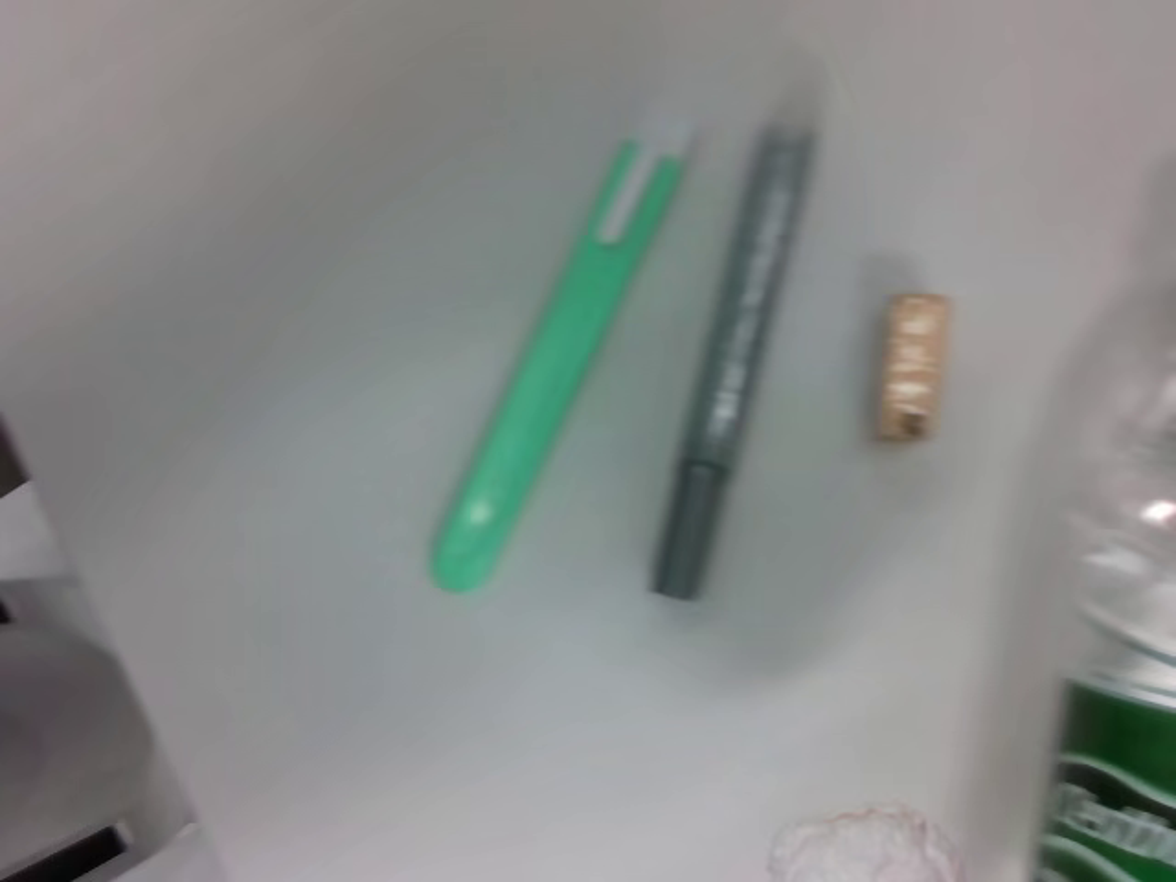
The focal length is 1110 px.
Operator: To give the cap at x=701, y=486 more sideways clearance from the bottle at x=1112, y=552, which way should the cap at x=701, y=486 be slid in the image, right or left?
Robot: left
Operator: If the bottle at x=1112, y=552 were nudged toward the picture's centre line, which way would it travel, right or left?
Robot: left
